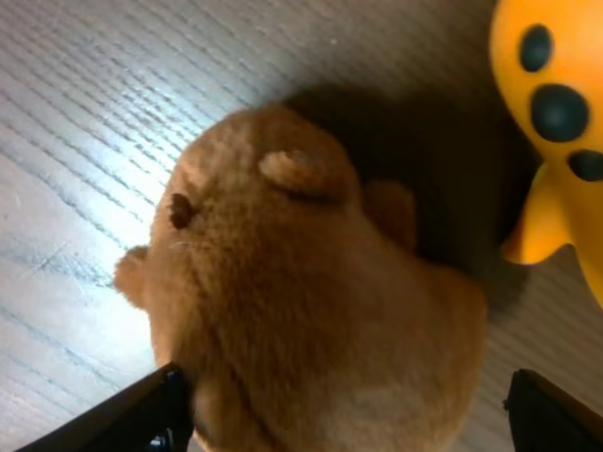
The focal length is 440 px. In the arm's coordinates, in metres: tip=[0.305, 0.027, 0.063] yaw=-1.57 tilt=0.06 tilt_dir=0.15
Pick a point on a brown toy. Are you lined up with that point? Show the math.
Brown toy: at (319, 330)
Going straight down, the gripper lands at: (349, 394)
Offset right in the picture ~ -0.007 m
Offset up in the picture ~ 0.013 m
Picture right, in the arm's axes = (cos(yaw), sin(yaw)) = (cos(-1.57), sin(-1.57)) = (0.001, -1.000)
Picture up, in the arm's axes = (-sin(yaw), cos(yaw)) = (1.000, 0.001)
Move = offset right * picture right + offset up * picture up = -0.007 * (0.001, -1.000) + 0.013 * (1.000, 0.001) = (0.013, 0.007) m
Target = tip + move = (0.305, 0.027) + (0.013, 0.007) = (0.318, 0.034) m
Distance to move = sqrt(0.013**2 + 0.007**2) = 0.015 m
Lined up (within 0.02 m)? 0.015 < 0.02, so yes
